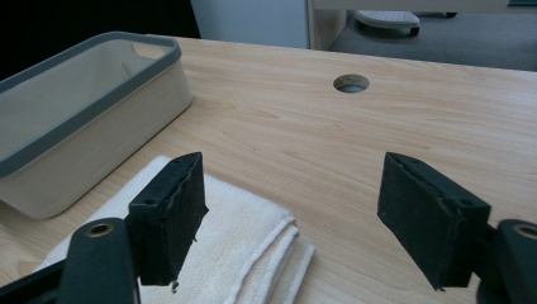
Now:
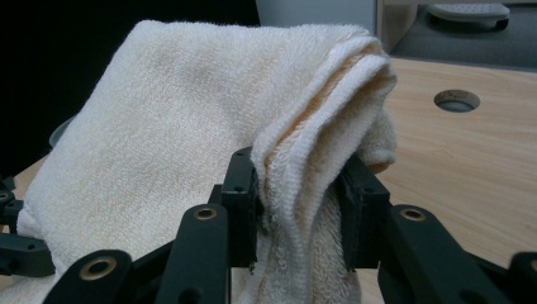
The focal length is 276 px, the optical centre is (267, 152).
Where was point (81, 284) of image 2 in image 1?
on the gripper
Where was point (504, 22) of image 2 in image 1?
[416, 29]
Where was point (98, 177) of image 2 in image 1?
out of view
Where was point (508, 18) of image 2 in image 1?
[419, 26]
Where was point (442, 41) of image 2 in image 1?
[368, 44]
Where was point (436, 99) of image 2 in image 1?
[336, 83]
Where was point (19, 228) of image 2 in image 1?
out of view
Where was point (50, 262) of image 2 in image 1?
out of view
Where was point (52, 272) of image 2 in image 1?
out of view
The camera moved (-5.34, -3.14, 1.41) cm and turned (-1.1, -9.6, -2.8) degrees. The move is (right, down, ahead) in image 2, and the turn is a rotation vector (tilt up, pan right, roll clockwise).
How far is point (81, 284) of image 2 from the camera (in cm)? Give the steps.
Same point in image 1: it moves with the camera, so can't triangulate
Depth by eye ≈ 5.1 cm
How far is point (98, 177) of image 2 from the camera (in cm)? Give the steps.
Same point in image 1: out of view, so can't triangulate
Depth by eye ≈ 11.2 cm
